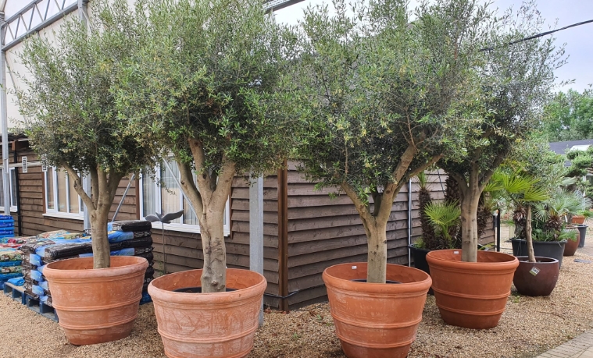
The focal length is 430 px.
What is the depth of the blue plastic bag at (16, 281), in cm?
539.8
